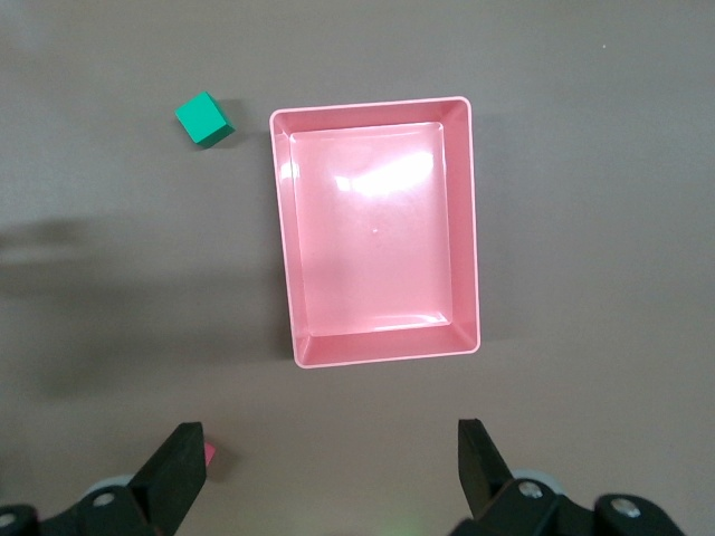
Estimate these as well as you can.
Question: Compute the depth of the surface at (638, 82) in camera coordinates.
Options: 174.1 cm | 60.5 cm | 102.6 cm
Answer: 60.5 cm

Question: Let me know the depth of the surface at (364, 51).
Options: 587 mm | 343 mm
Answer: 587 mm

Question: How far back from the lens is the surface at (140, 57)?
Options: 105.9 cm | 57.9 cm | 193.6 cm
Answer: 57.9 cm

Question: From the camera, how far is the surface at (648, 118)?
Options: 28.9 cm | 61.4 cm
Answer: 61.4 cm

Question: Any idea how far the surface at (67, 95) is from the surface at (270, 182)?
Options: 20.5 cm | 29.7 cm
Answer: 29.7 cm

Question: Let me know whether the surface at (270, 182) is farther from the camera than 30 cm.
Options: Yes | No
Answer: Yes

